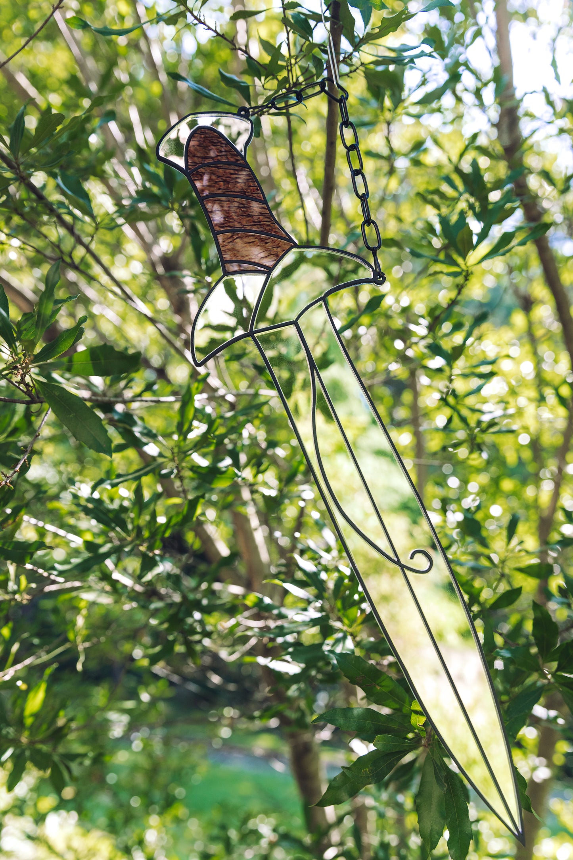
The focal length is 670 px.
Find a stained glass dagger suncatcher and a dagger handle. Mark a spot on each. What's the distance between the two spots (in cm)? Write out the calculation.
Stained glass dagger suncatcher: at (343, 443), depth ≈ 32.4 cm
Dagger handle: at (233, 204), depth ≈ 33.6 cm
Gap across the image ≈ 13.2 cm
Depth gap = 33.6 − 32.4 = 1.2 cm
Straight-line distance = √(gap across the image² + depth gap²) = √(13.2² + 1.2²) = 13.3 cm
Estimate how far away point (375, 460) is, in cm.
32.2
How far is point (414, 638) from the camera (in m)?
0.303
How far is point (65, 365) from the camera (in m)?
0.415
